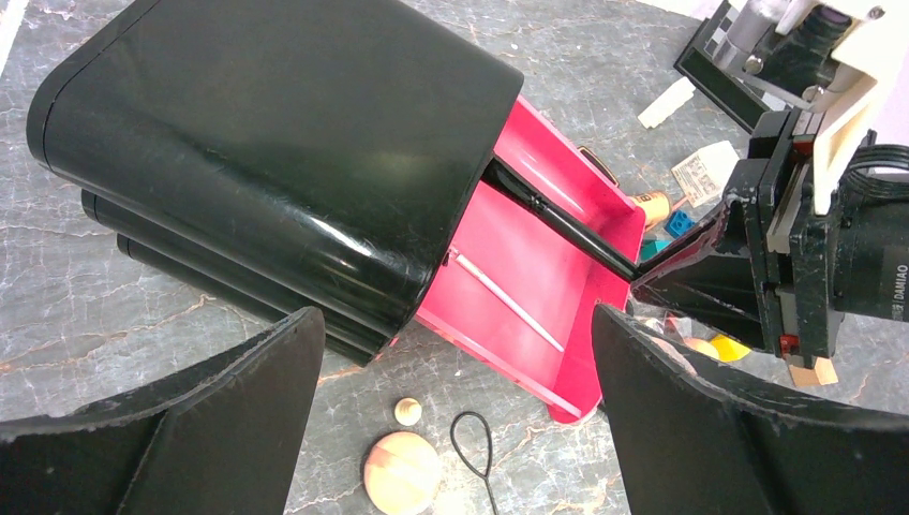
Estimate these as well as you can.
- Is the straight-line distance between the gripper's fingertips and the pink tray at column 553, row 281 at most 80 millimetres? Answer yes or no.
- No.
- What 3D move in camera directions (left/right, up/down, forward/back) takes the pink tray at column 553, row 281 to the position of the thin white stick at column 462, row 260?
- 66 millimetres to the left, then 16 millimetres up, then 45 millimetres back.
